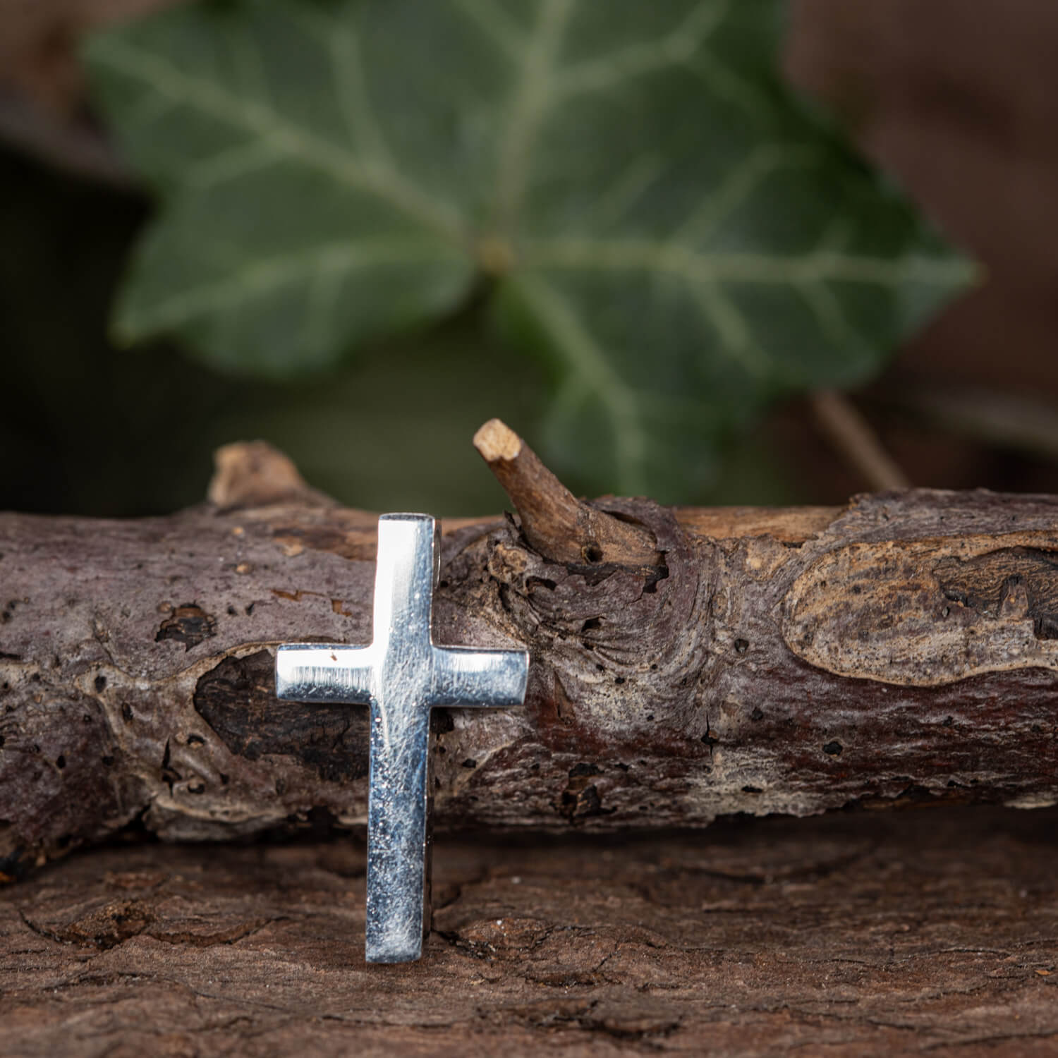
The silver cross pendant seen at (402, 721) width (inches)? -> 0.5 in
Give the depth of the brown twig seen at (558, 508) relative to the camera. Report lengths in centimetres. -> 7.4 cm
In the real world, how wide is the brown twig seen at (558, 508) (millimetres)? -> 4 mm
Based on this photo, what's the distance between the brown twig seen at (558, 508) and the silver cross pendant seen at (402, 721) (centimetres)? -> 1.6 cm
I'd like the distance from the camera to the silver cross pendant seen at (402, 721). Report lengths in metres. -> 0.080 m
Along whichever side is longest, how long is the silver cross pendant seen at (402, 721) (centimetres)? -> 2.6 cm
